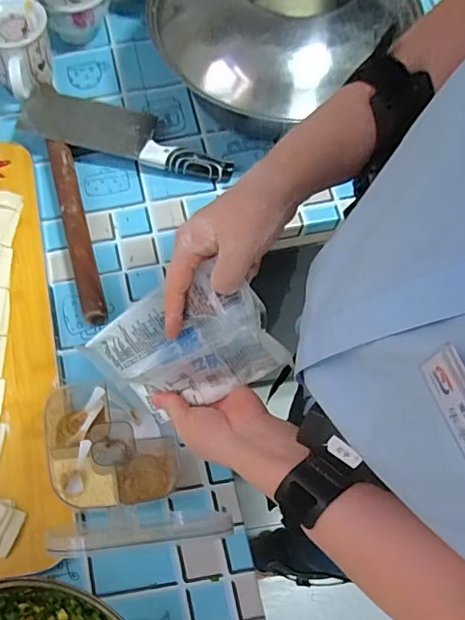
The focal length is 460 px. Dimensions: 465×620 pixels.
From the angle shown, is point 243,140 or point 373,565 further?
point 243,140

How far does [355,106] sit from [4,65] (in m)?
0.547

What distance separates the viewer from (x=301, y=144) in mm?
358

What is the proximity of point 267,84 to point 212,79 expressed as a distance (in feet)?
0.312

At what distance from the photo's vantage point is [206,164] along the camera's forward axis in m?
0.696

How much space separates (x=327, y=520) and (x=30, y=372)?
37.5cm

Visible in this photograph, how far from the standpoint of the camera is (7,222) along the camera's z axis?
61.3 centimetres

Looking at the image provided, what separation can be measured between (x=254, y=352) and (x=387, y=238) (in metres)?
0.163

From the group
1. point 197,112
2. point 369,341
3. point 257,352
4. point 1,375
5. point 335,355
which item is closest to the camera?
point 369,341

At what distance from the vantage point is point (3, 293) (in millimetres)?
561

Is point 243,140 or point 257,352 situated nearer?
point 257,352

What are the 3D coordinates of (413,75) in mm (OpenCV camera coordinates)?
(102, -130, 365)

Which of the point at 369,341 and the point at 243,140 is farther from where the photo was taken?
the point at 243,140

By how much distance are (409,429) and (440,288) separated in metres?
0.067

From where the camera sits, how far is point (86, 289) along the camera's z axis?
0.564 m

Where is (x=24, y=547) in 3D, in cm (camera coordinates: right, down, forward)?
(-21.7, 24.8, 40.6)

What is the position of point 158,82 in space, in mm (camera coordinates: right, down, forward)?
(-124, -312, 799)

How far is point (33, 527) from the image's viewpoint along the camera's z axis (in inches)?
16.50

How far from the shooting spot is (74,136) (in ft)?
2.231

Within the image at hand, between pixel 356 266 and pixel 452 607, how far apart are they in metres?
0.203

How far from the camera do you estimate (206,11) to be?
2.370 ft

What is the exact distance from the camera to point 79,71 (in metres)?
0.778

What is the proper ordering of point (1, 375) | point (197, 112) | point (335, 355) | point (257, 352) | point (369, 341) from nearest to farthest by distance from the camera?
point (369, 341)
point (335, 355)
point (257, 352)
point (1, 375)
point (197, 112)
